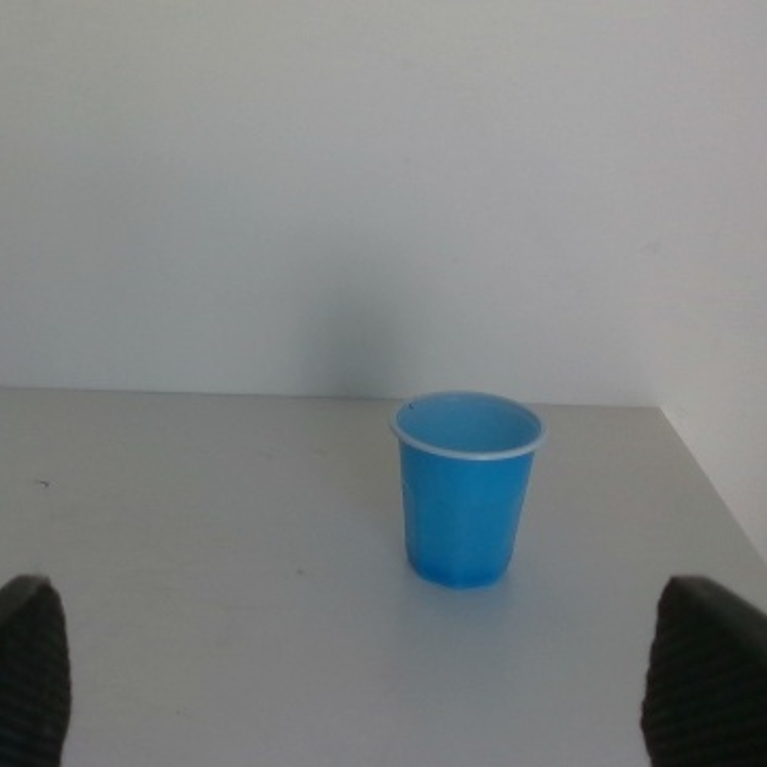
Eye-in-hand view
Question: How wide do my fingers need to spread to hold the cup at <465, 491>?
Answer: That'd be about 57 mm.

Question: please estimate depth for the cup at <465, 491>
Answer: 428 mm, roughly.

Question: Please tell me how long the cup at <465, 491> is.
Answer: Around 96 mm long.

